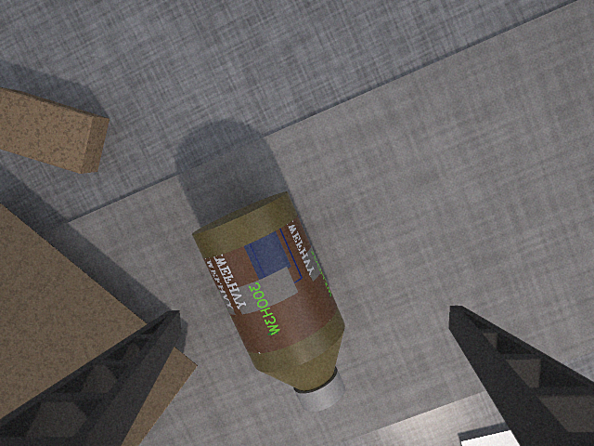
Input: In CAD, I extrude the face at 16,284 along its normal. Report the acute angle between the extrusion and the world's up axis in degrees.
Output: 49°
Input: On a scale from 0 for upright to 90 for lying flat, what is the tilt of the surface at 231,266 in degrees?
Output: 70°
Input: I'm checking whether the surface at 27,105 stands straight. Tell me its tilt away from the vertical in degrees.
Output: 90°
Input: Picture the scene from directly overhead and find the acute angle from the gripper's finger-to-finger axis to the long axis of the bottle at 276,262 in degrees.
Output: 68°
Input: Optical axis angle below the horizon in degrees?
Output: 80°
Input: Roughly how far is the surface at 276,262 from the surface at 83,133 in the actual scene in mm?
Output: 143 millimeters
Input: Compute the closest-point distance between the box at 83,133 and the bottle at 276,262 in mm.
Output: 79 millimeters
